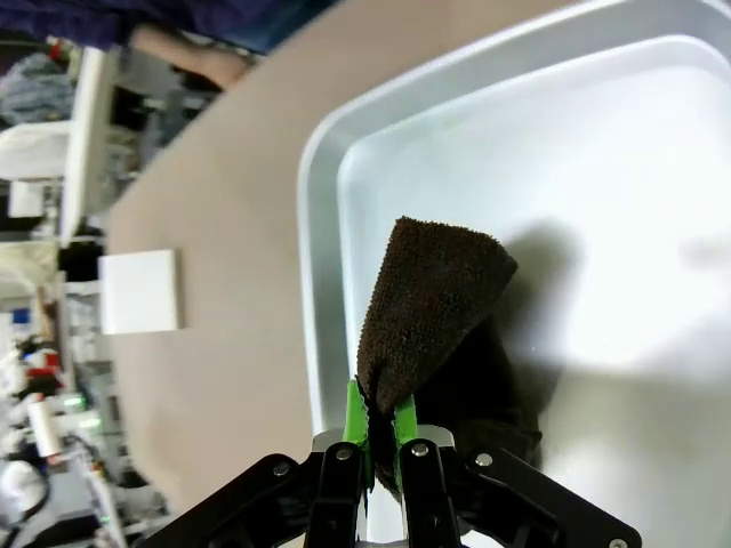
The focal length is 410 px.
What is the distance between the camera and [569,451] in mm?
185

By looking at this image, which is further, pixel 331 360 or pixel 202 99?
pixel 202 99

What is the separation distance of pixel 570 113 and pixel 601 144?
2.4cm

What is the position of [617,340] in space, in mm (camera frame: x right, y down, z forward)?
(119, 28, 171)

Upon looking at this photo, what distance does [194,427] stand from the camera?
507 mm

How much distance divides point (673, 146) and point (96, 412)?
94.17 inches

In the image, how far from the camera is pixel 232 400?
0.423 meters

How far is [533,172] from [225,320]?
0.341 m

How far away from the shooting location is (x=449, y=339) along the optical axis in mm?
133

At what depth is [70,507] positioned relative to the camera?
3372 mm

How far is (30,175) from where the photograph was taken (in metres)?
2.629

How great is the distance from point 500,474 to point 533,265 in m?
0.137

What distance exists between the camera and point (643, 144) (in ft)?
0.517

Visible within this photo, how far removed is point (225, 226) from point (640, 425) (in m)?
0.406

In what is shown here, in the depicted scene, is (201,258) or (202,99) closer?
(201,258)

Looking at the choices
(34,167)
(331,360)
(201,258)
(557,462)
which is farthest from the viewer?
(34,167)

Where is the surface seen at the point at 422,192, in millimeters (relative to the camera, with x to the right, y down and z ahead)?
(35, -54, 249)

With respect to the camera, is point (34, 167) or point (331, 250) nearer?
point (331, 250)

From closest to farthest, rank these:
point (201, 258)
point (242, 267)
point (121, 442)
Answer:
1. point (242, 267)
2. point (201, 258)
3. point (121, 442)

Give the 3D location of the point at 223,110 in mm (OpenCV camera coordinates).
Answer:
(-164, -198, 436)

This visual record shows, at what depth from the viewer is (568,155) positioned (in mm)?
186

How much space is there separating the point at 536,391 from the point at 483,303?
0.296ft

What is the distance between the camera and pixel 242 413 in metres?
0.409
